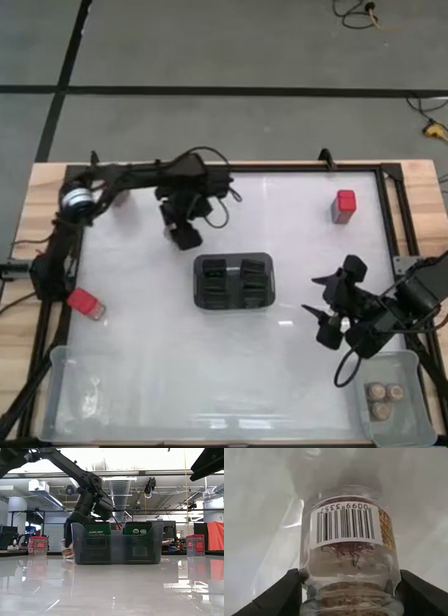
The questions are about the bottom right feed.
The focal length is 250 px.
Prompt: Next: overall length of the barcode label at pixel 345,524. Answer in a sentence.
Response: I'd guess 28 mm.

